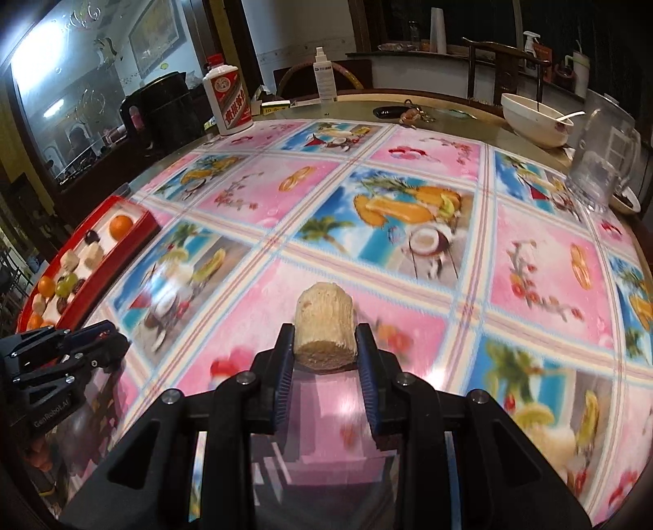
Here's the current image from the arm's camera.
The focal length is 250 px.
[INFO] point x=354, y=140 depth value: 0.312 metres
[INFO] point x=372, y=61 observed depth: 1.076 metres
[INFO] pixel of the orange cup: no orange cup in view
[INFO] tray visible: YES
